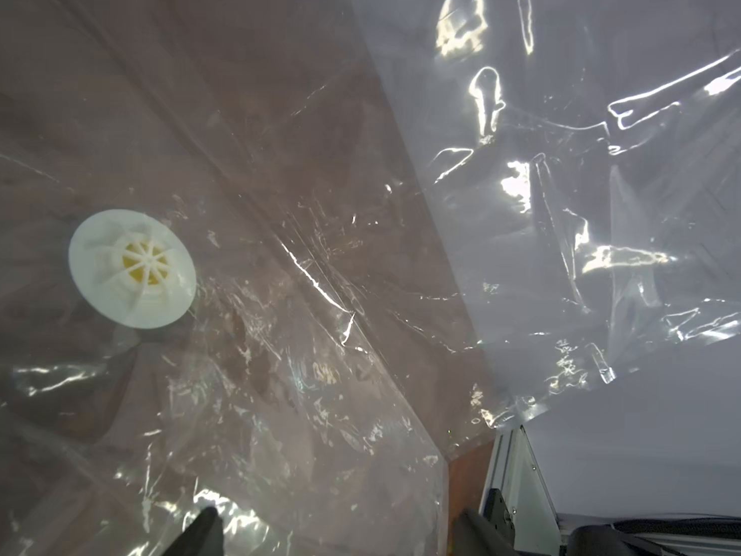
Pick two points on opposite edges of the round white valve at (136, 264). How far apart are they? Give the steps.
Physical size ≈ 4.8 cm
Edges: (94, 307), (170, 230)
Size in the image = √((170 − 94)² + (307 − 230)²) = 108 px
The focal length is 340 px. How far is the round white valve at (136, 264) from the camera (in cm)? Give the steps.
Depth = focal length × physical size / size in the image = 340 × 4.8 / 108 = 15.1 cm
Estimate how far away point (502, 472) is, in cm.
47.9
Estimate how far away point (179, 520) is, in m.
0.150
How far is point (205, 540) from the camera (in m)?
0.078
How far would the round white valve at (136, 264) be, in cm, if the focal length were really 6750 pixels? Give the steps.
Depth = focal length × physical size / size in the image = 6750 × 4.8 / 108 = 300.0 cm
